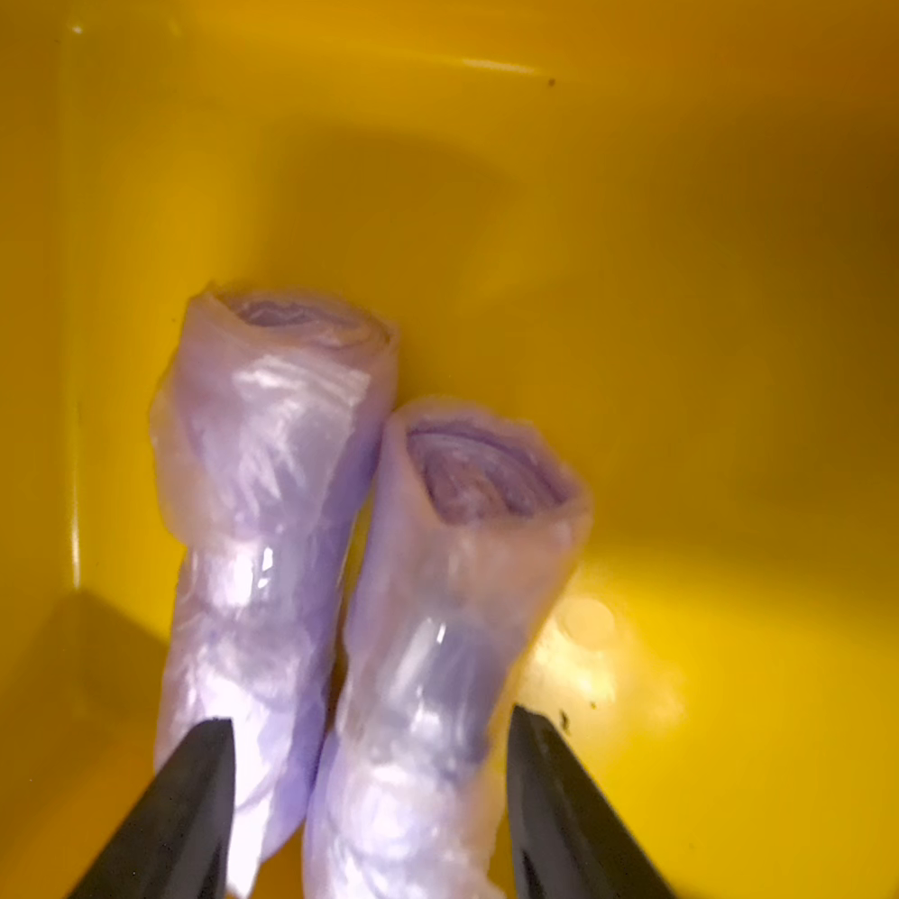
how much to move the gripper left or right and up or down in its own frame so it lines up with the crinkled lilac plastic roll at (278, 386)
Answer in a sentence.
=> To line the gripper up with the crinkled lilac plastic roll at (278, 386) in its own frame, it should move 1.4 centimeters left and 5.1 centimeters up.
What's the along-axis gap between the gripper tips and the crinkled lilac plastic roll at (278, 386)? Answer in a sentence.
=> In the gripper's forward direction, the gap from the tips to the crinkled lilac plastic roll at (278, 386) measures 1.7 centimeters.
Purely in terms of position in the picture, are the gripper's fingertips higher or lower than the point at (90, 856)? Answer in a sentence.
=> The gripper's fingertips are higher in the picture.
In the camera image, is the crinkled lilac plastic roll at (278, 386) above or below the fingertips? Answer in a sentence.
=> The crinkled lilac plastic roll at (278, 386) appears above the fingertips in the camera image.
